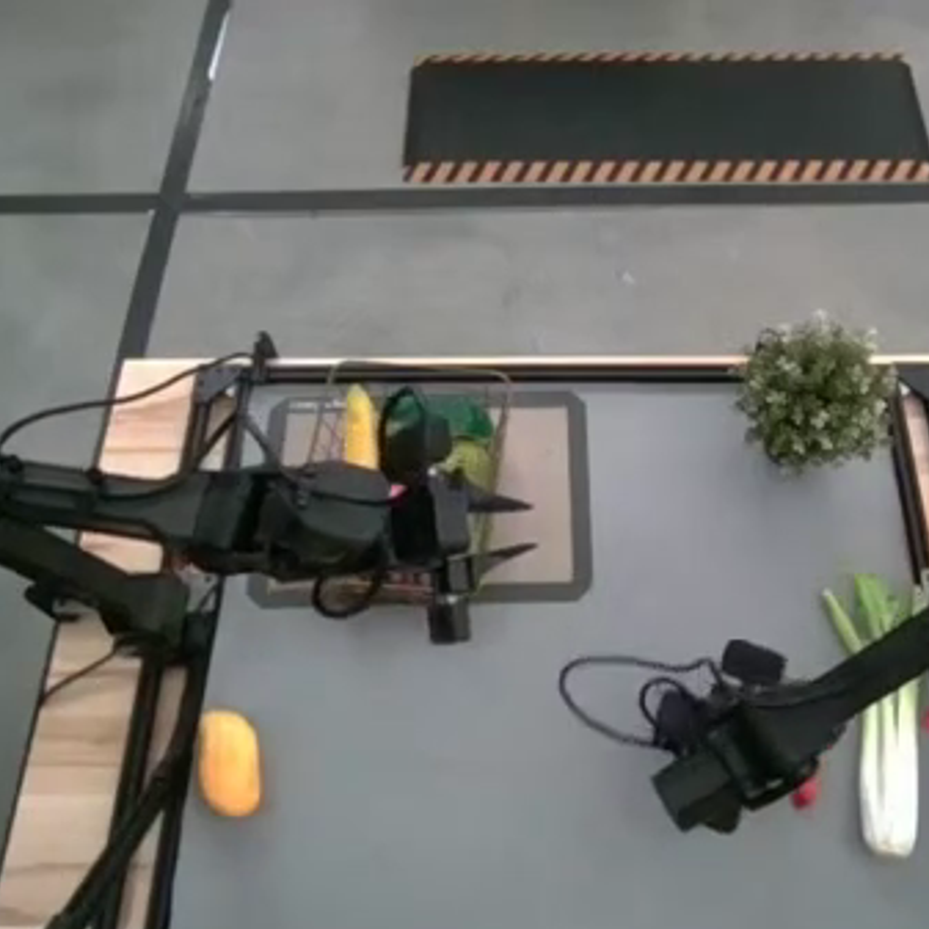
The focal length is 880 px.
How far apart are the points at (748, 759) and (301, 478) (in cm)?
43.5
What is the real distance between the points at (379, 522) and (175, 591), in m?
0.365
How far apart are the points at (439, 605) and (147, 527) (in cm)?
22.4
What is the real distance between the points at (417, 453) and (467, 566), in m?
0.101
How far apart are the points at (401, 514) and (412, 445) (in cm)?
7.8
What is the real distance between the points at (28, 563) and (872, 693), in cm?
72.0
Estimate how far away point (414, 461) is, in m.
0.728
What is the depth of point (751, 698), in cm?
72.4
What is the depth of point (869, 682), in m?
0.678
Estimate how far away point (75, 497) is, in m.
0.651
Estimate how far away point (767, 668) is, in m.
0.886
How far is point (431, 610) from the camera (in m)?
0.712
